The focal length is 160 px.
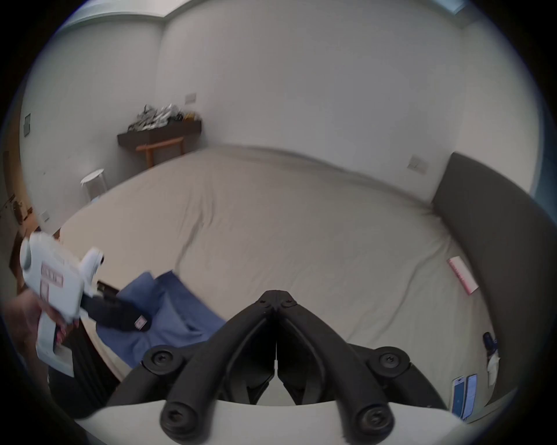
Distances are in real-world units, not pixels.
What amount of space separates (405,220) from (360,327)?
0.666m

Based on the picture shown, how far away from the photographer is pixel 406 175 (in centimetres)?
100.9

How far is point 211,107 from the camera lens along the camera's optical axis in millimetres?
1253

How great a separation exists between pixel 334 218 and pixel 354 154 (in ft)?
2.610

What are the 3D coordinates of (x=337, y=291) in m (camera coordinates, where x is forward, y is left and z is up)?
(0.359, -0.143, -0.165)

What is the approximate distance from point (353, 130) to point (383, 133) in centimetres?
23.7

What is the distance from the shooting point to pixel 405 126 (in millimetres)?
825

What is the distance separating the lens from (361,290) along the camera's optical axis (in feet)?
1.185

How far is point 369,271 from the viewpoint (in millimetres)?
413

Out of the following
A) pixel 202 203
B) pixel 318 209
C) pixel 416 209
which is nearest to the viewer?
pixel 202 203

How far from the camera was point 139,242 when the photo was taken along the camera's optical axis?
1.245ft

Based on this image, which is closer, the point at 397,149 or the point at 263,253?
the point at 263,253

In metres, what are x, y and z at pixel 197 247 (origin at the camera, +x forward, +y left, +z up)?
(0.411, 0.221, -0.068)

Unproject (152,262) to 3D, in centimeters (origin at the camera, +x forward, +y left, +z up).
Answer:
(34.3, 33.1, -10.3)

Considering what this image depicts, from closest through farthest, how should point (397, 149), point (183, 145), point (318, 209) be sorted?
point (318, 209) → point (397, 149) → point (183, 145)

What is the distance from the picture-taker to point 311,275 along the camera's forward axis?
0.389 m

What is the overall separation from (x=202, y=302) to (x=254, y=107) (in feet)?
4.666

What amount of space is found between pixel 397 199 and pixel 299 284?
95.3 cm

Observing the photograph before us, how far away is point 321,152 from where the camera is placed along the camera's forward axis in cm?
119.2

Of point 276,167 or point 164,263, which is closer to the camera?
point 164,263

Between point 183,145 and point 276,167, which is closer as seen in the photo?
point 276,167

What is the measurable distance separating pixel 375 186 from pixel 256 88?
3.978ft

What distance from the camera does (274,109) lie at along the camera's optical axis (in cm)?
111.4
